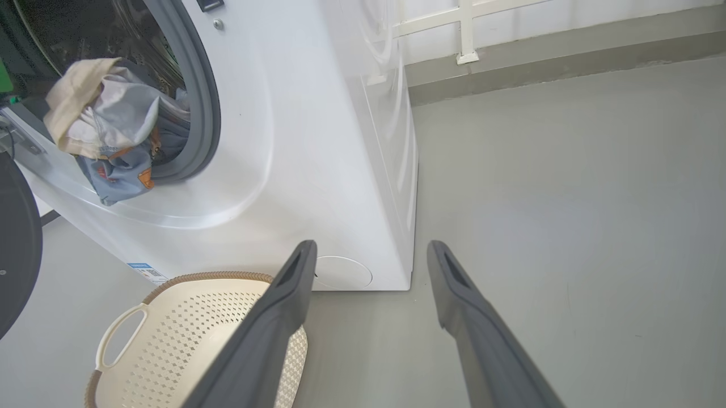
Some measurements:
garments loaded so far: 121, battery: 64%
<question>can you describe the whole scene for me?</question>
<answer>a white front-loading washing machine stands on a plain grey floor with its door open and some clothes hanging out of it. a cream basket with holes sits on the floor in front of it. there's a white railing and a low ledge in the background, and two grey gripper fingers reach in from the bottom.</answer>
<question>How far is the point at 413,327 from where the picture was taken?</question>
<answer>16.6 inches, roughly.</answer>
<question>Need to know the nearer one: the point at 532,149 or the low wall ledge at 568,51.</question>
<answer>The point at 532,149 is closest.</answer>
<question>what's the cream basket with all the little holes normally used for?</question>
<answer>it's normally used for holding and carrying laundry.</answer>
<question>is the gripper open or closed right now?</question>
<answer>it's open, with a gap between the two fingers.</answer>
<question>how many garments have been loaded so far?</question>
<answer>121 garments</answer>
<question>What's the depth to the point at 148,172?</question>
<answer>It's 12.6 inches away.</answer>
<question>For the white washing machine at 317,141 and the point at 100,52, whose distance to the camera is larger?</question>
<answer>I'd go with the point at 100,52.</answer>
